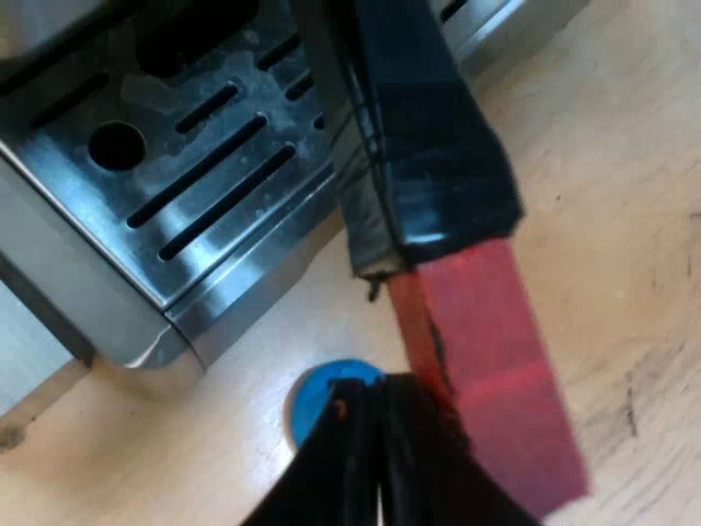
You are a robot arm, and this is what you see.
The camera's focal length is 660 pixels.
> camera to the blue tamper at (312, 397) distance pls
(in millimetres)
approx. 279 mm
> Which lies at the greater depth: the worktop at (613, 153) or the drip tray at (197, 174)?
the worktop
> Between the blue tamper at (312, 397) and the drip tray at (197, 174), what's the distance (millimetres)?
approx. 103 mm
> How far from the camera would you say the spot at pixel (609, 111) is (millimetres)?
approx. 376 mm
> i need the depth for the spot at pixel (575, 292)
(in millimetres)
approx. 343 mm
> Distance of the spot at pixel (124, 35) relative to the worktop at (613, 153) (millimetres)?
approx. 260 mm
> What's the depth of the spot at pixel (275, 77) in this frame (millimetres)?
approx. 258 mm
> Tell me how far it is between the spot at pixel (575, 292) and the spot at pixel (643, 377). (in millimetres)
approx. 56 mm
